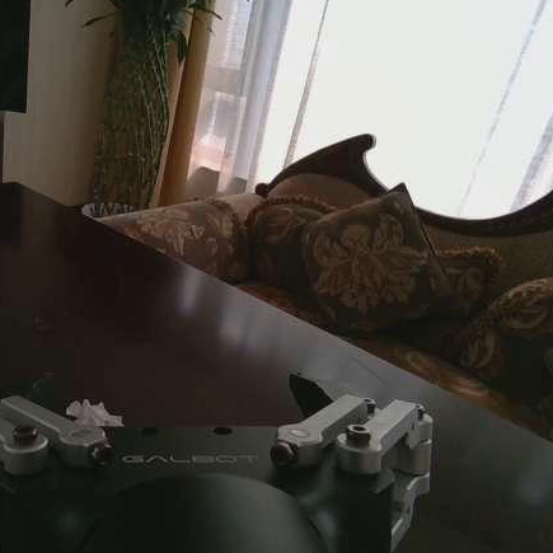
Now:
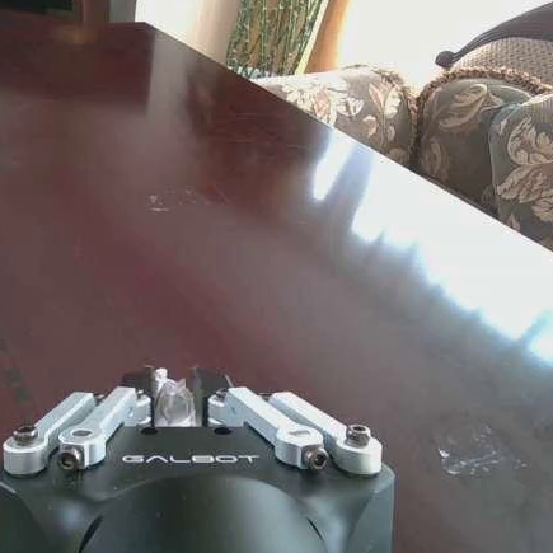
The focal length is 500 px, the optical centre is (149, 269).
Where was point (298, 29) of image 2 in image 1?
[146, 171]
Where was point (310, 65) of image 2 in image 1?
[161, 198]
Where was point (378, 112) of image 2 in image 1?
[217, 234]
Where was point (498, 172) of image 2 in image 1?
[312, 273]
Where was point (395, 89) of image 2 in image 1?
[228, 215]
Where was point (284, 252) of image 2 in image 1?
[137, 344]
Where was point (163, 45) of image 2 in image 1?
[31, 198]
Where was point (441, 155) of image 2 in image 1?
[271, 264]
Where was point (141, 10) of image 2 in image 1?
[8, 161]
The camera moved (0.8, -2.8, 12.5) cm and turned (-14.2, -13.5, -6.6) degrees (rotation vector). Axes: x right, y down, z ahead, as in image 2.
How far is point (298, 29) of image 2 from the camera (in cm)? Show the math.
Match in image 1: (146, 171)
Lens distortion: small
Without the rotation = (146, 171) rotated by (14.2, 13.5, 6.6) degrees = (292, 35)
Disparity in x = 292 - 298 = -6 px, too small to triangulate
Estimated depth ≈ 185.8 cm
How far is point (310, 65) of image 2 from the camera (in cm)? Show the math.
Match in image 1: (161, 198)
Lens distortion: small
Without the rotation = (161, 198) rotated by (14.2, 13.5, 6.6) degrees = (304, 68)
Disparity in x = 304 - 310 = -6 px, too small to triangulate
Estimated depth ≈ 246.3 cm
